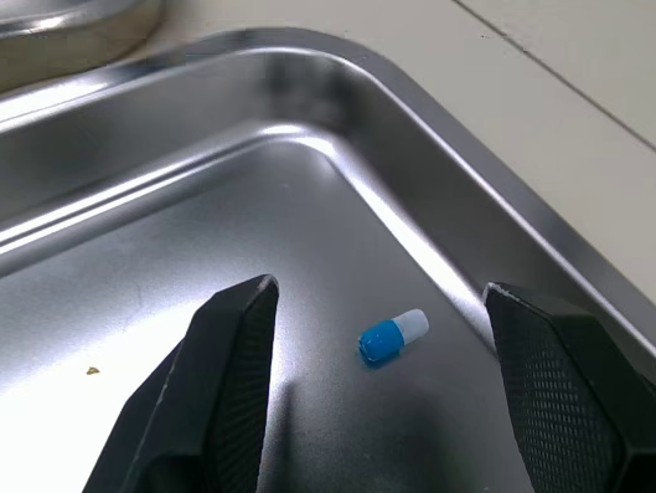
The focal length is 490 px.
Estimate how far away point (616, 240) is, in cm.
15.4
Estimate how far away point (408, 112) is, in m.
0.148
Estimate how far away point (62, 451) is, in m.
0.109
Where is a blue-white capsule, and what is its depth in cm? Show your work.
Position in the image: (393, 335)
Opposite edges: (361, 353), (427, 320)
Size in the image = √((427 - 361)² + (353 - 320)²) = 74 px
Actual size ≈ 2.1 cm
Distance = focal length · actual size / size in the image = 490 · 2.1 / 74 = 13.9 cm
